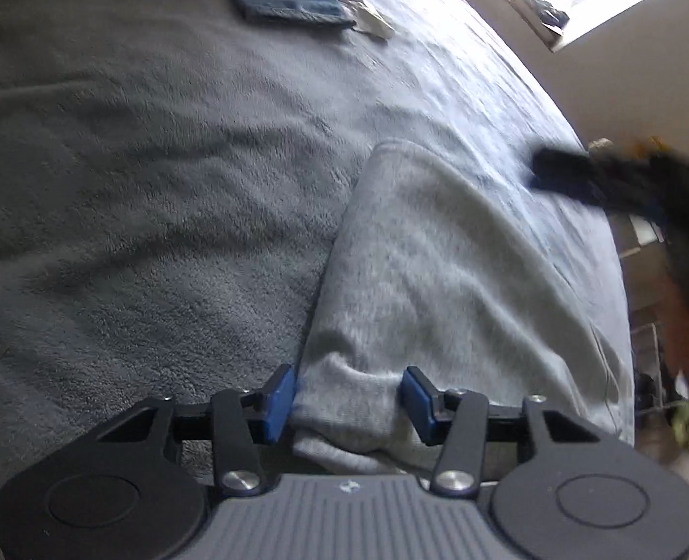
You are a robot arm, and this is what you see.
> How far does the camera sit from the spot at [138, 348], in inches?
5.1 inches
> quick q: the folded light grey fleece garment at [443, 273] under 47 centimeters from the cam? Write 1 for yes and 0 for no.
1
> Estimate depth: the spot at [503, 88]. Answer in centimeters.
65.0 centimeters
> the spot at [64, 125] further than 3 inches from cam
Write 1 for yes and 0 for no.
1
